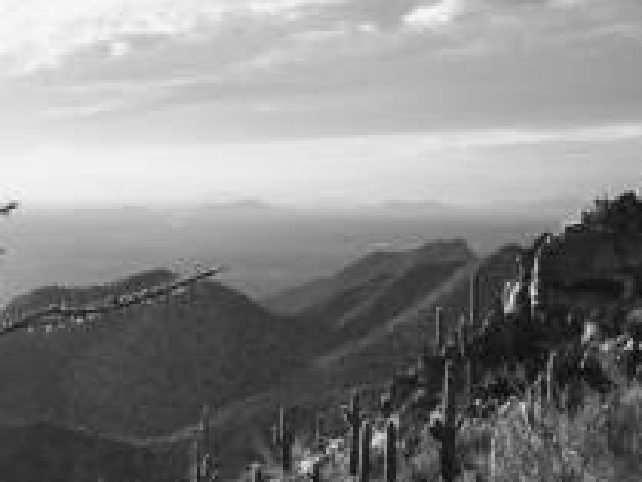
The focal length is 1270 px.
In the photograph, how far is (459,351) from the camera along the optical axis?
19836 mm

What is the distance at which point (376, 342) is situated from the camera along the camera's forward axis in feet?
241

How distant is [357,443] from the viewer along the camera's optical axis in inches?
643

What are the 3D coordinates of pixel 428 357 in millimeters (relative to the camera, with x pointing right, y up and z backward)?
(1762, -1983, -21979)

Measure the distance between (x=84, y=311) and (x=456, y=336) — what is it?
20.6 m

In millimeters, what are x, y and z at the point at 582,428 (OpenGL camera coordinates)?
(1542, -1136, -7976)

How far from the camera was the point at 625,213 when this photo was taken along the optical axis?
23.3 metres

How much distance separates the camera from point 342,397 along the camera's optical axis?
51.0 m

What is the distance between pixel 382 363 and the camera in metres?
68.3

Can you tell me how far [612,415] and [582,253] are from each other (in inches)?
535

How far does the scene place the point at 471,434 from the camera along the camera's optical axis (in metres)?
15.6

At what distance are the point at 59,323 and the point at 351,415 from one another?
17.9m

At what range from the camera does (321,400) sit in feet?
180

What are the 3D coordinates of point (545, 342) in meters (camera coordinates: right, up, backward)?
(3.25, -1.52, -19.58)

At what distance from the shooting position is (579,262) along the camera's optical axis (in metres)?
22.0
